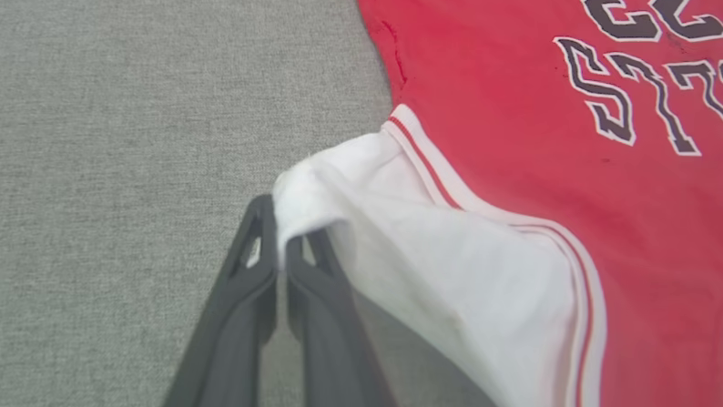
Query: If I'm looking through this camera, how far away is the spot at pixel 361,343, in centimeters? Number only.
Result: 6.9
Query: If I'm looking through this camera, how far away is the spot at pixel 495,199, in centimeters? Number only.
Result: 19.4
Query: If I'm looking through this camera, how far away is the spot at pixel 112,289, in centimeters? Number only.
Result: 15.7
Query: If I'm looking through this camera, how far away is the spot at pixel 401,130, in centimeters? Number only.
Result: 20.3
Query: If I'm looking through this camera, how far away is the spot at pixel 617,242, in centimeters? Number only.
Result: 19.6
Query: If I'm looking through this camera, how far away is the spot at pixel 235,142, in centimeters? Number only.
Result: 19.3
